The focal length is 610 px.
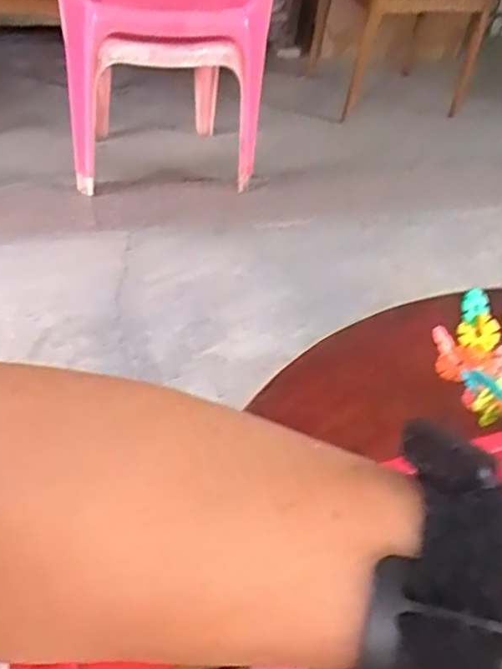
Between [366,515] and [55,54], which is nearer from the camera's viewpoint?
[366,515]

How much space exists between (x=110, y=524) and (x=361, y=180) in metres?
1.804

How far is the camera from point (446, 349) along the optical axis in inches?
18.97

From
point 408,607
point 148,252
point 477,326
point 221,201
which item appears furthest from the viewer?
point 221,201

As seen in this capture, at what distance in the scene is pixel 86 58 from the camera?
1.471 meters

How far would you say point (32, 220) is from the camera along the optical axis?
1.593m

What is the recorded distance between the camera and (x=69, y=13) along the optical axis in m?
1.500

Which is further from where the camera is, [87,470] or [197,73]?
[197,73]

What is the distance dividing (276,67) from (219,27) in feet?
3.572

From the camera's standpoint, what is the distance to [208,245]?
1460 millimetres

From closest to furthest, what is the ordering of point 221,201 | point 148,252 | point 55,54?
point 148,252 → point 221,201 → point 55,54

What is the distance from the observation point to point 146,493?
5.62 inches

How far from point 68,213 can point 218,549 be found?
1621mm

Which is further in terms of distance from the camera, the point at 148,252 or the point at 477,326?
the point at 148,252

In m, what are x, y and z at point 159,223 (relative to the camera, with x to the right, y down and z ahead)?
(-0.249, -0.293, 1.663)

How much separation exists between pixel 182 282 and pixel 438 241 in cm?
68.2

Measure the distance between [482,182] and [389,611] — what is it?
78.43 inches

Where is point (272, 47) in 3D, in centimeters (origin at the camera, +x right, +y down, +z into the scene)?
(6.8, -101.9, 230.3)

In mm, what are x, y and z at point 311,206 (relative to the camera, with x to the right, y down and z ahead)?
(162, -345, 1741)

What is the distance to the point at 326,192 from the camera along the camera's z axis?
1.790 meters

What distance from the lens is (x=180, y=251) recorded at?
145.7cm

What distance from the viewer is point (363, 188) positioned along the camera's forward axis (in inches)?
71.38

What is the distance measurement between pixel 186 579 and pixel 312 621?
30mm
